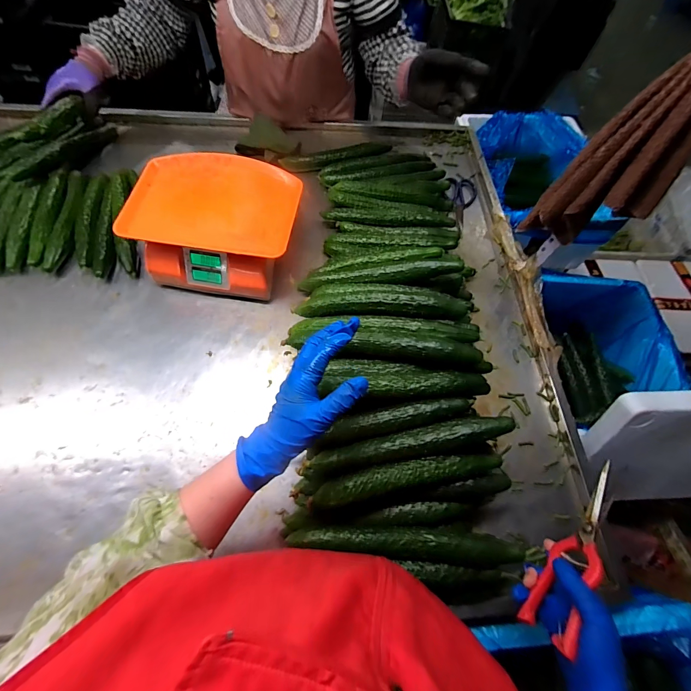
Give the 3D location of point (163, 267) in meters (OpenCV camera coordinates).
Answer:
(-0.335, -0.143, 0.605)

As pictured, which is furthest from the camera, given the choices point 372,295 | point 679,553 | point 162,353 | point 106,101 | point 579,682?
point 106,101

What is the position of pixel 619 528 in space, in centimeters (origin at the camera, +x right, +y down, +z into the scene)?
(80.7, 53.8, 96.8)

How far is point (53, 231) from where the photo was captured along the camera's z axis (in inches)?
26.10

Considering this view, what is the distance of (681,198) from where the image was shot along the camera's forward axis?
1899 millimetres

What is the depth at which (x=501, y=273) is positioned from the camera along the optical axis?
0.739 m

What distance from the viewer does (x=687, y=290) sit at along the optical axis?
1361 mm

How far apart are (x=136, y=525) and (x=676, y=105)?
29.24 inches

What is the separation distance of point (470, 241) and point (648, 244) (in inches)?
62.83

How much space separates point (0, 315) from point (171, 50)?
69.0cm

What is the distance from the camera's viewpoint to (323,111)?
0.835 meters

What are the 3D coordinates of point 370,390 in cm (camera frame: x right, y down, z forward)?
(3.3, 5.9, 43.1)

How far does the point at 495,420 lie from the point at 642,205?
14.91 inches

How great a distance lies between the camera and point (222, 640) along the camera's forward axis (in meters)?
0.144

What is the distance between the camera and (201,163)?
0.644m

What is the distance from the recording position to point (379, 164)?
82.0 centimetres

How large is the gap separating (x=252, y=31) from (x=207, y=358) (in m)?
0.674

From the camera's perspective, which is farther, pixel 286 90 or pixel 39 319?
pixel 286 90

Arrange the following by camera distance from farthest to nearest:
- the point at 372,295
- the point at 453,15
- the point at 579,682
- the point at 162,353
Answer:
the point at 453,15 > the point at 162,353 > the point at 372,295 > the point at 579,682

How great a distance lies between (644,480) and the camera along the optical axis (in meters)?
0.721

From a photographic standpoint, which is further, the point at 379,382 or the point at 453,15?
the point at 453,15

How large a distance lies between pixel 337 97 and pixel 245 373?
2.378ft
